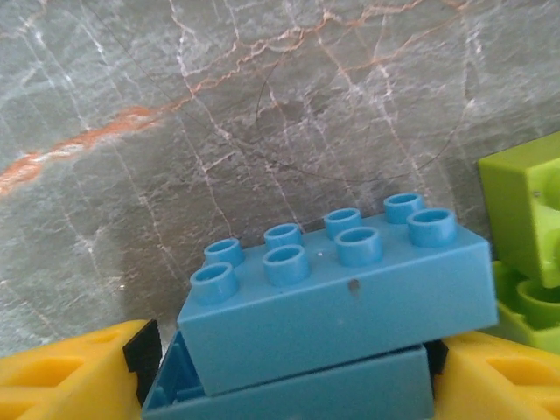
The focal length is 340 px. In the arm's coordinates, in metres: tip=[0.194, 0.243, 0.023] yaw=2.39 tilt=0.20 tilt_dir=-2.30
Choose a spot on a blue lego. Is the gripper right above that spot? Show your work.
Blue lego: pixel (360, 288)
Going straight down, the gripper lands at: (284, 335)
Error right in the picture ≈ 0.015 m
Error up in the picture ≈ 0.025 m
Picture right, in the arm's axes = (cos(yaw), sin(yaw)) = (cos(2.39), sin(2.39)) = (-0.731, 0.683)
Picture up, in the arm's axes = (-sin(yaw), cos(yaw)) = (-0.683, -0.731)
Move = error right × picture right + error up × picture up = 0.015 × (-0.731, 0.683) + 0.025 × (-0.683, -0.731) = (-0.028, -0.008) m
Goal = tip + move = (0.194, 0.243) + (-0.028, -0.008) = (0.166, 0.235) m
Distance to move = √((-0.028)² + (-0.008)²) = 0.029 m
Lined up (within 0.02 m)? 0.029 ≥ 0.02, so no
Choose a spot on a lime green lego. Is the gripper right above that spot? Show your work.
Lime green lego: pixel (520, 175)
Going straight down, the gripper lands at: (284, 335)
Error right in the picture ≈ 0.054 m
Error up in the picture ≈ 0.045 m
Picture right, in the arm's axes = (cos(yaw), sin(yaw)) = (cos(2.39), sin(2.39)) = (-0.731, 0.683)
Picture up, in the arm's axes = (-sin(yaw), cos(yaw)) = (-0.683, -0.731)
Move = error right × picture right + error up × picture up = 0.054 × (-0.731, 0.683) + 0.045 × (-0.683, -0.731) = (-0.070, 0.004) m
Goal = tip + move = (0.194, 0.243) + (-0.070, 0.004) = (0.124, 0.247) m
Distance to move = √((-0.070)² + 0.004²) = 0.070 m
Lined up (within 0.02 m)? 0.070 ≥ 0.02, so no
